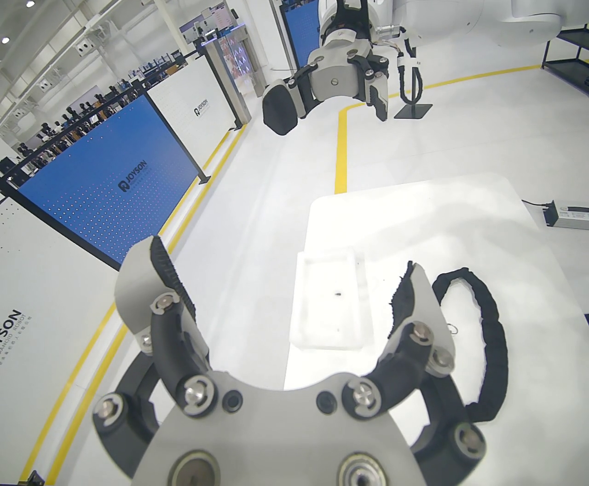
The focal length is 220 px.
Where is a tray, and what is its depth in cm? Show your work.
Location: (304, 275)
Edges: (331, 251), (331, 350)
Size in the image = 350 - 251 = 99 px
Real size ≈ 25.3 cm
Depth = focal length * real size / size in the image = 220 * 25.3 / 99 = 56.2 cm
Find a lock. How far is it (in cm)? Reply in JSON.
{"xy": [491, 331], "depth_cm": 40.3}
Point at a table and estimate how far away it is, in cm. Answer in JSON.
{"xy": [413, 222], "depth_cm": 63.1}
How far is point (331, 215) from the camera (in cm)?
76.3
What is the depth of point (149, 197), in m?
2.14
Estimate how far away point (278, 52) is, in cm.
403.8
